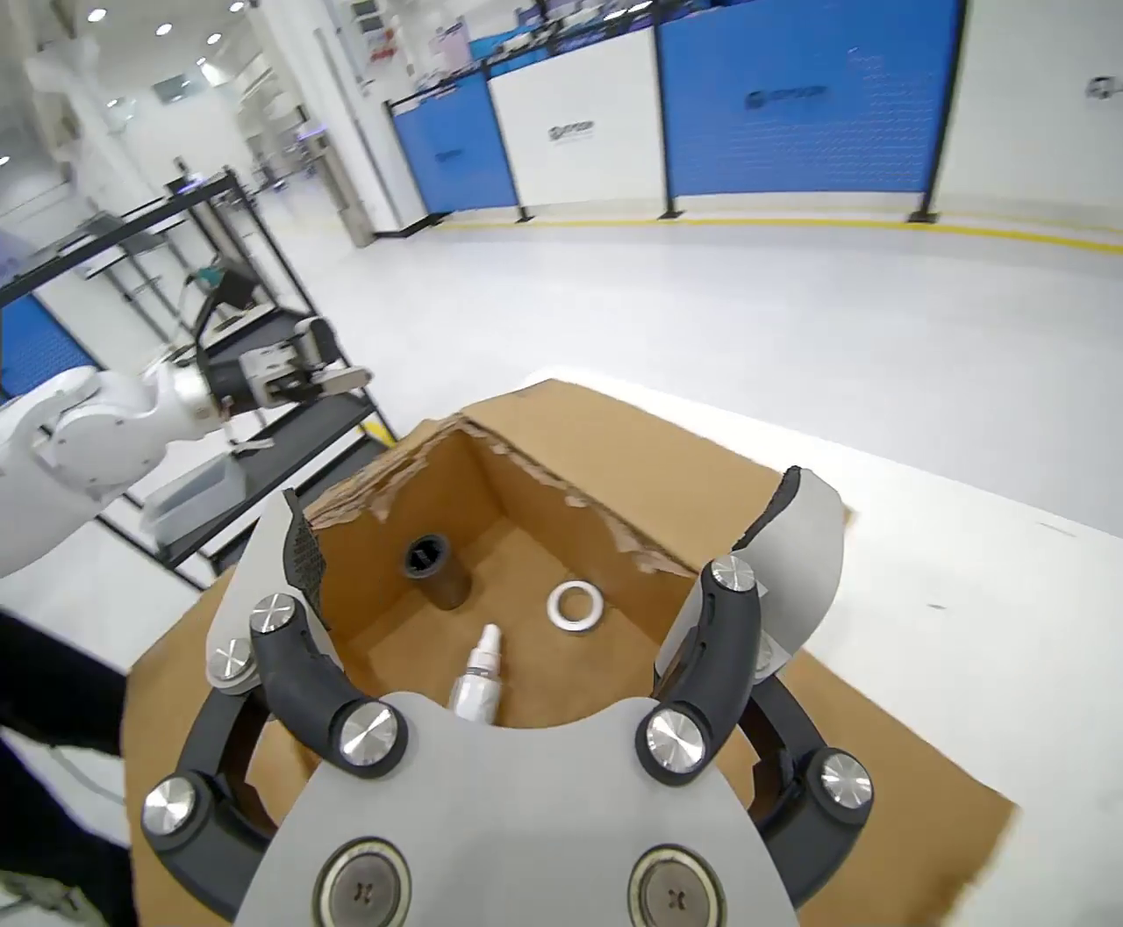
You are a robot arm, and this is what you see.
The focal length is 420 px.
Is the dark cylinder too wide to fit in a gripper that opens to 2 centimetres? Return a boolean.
True
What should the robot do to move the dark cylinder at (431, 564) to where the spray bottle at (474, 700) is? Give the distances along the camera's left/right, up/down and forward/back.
Right: 6 centimetres, down: 9 centimetres, back: 8 centimetres
